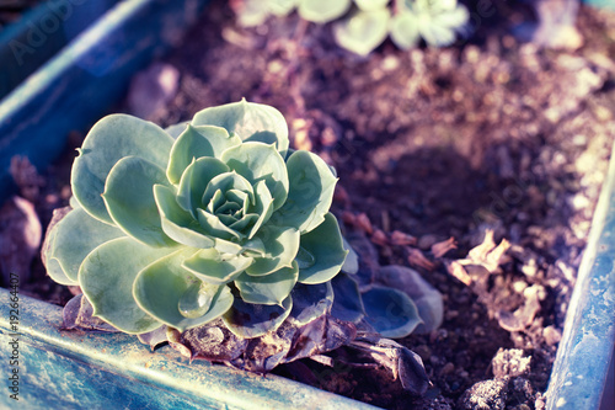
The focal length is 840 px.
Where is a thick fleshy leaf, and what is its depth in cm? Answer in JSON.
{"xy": [112, 152], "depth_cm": 35.0}
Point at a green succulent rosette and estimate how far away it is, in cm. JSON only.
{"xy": [197, 221], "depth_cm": 33.6}
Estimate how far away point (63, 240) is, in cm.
34.5
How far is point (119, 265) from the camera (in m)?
0.34
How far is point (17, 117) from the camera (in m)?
0.44
